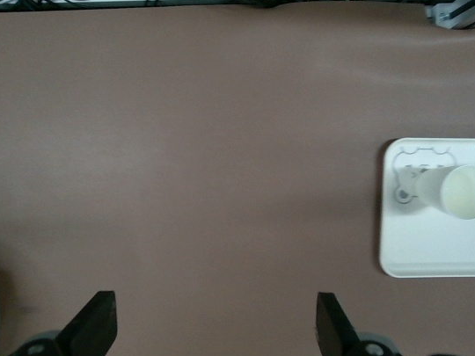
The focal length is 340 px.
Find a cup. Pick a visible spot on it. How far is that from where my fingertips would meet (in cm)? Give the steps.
Where the fingertips would meet: pixel (216, 310), depth ≈ 16.4 cm
Cup: pixel (460, 191), depth ≈ 45.3 cm
Ahead = object depth − fingertip depth = 45.3 − 16.4 = 28.9 cm
Right of the fingertips ≈ 30.9 cm
Down from the fingertips ≈ -5.0 cm
Total distance = √(ahead² + right² + down²) = √(28.9² + 30.9² + (-5.0)²) = 42.6 cm
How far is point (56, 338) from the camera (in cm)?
11.6
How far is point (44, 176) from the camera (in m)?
0.52
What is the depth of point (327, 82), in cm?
52.1
